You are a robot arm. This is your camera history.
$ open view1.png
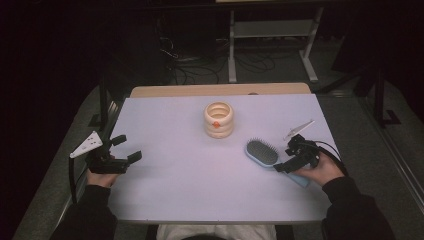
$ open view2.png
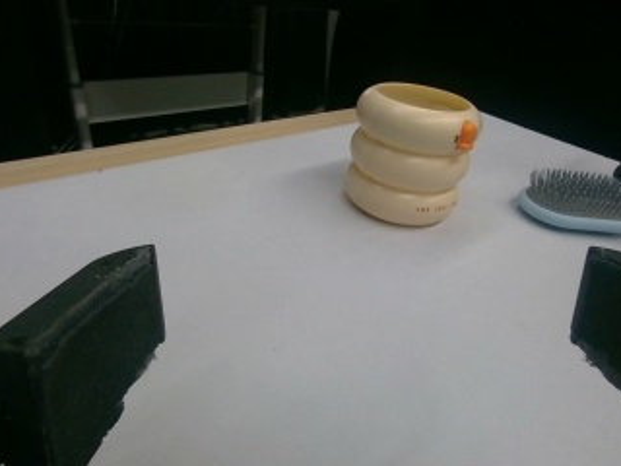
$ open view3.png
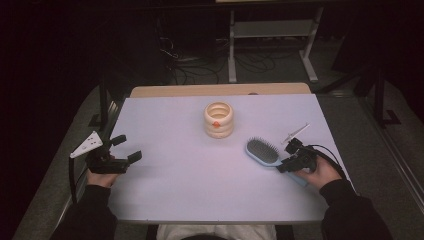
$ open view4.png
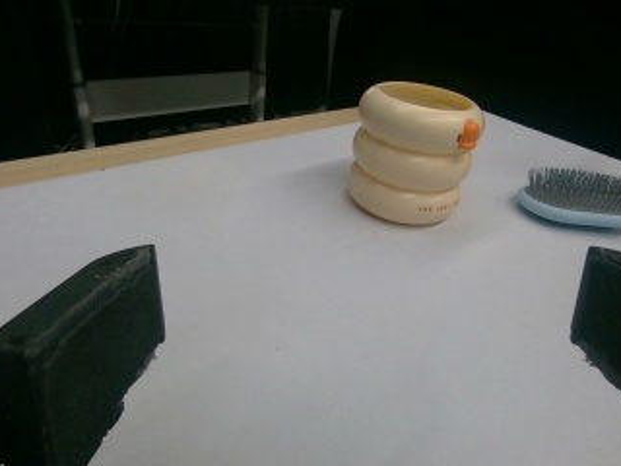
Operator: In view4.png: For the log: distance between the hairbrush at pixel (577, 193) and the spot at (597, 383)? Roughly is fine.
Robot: My estimate is 24 centimeters.
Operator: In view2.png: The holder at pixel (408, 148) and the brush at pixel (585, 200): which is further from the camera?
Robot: The farther one is the brush.
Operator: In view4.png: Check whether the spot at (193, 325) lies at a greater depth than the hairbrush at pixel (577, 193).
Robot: No
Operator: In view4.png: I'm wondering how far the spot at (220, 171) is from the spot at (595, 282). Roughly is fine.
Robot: Close to 36 centimeters.
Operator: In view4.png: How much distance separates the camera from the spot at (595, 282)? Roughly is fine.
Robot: About 8 centimeters from the camera.
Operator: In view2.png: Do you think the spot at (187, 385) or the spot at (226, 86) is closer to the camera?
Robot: Pretty sure it's the spot at (187, 385).
